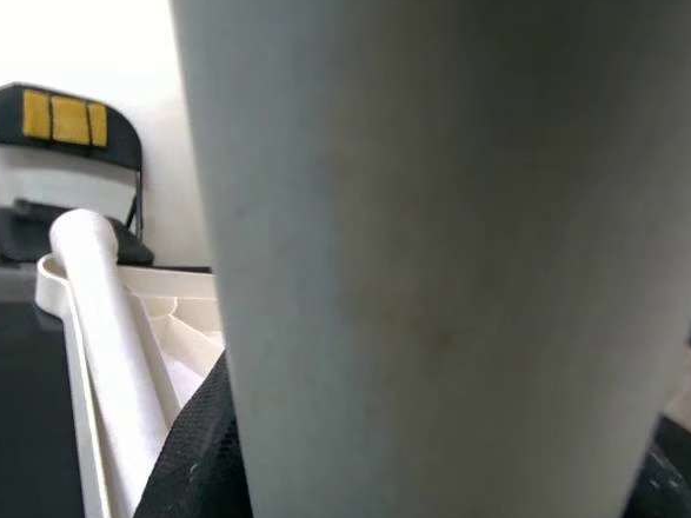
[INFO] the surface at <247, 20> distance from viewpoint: 44 mm
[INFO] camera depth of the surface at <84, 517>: 242 mm
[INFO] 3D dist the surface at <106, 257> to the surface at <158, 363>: 94 mm
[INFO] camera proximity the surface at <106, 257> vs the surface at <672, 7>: The surface at <672, 7>
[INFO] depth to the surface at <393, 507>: 61 mm
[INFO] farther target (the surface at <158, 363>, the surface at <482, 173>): The surface at <158, 363>
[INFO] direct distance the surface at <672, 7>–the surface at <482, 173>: 20 mm
